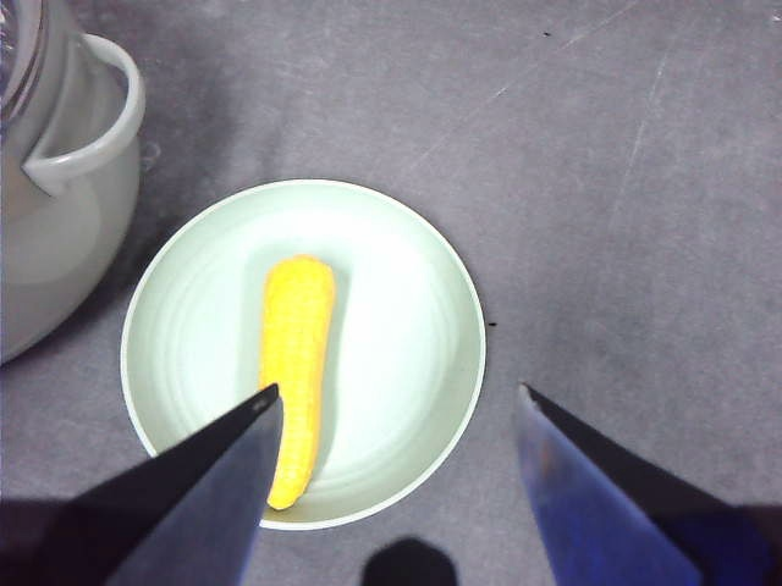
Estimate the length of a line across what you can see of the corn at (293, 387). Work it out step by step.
True span ≈ 13.4 cm
Edges: (285, 507), (302, 255)
Apparent span = sqrt((302 - 285)^2 + (507 - 255)^2) = 253 px
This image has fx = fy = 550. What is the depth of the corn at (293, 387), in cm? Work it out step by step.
Distance = focal length * true span / apparent span = 550 * 13.4 / 253 = 29.1 cm
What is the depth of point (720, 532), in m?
0.063
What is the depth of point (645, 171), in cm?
40.2
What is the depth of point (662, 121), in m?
0.419
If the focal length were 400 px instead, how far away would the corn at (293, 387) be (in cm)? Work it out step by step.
Distance = focal length * true span / apparent span = 400 * 13.4 / 253 = 21.2 cm
